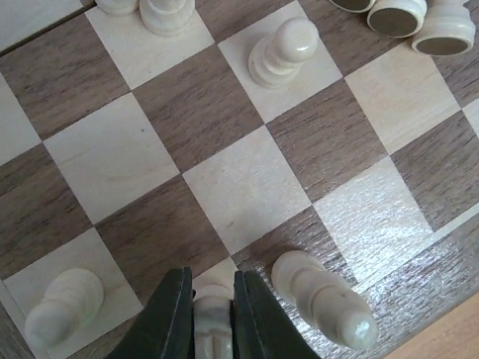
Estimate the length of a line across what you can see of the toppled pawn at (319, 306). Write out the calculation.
Actual size ≈ 1.4 cm
Edge pixels: (305, 321), (344, 282)
Size in the image = √((344 − 305)² + (321 − 282)²) = 55 px
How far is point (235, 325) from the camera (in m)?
0.086
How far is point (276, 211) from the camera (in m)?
0.122
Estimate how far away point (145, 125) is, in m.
0.119
